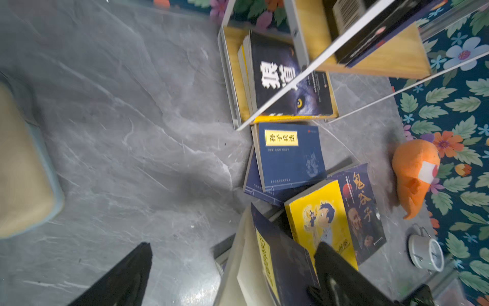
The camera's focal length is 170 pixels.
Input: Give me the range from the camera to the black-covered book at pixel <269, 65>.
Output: About 13 inches
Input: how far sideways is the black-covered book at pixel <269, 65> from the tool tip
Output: 3 inches right
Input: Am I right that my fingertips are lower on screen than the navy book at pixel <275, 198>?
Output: Yes
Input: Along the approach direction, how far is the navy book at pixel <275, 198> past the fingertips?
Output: About 8 inches
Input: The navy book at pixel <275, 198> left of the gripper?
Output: No
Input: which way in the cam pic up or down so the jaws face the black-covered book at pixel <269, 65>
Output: Up
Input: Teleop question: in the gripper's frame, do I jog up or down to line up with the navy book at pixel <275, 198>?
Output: Down
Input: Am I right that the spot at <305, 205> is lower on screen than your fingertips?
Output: No
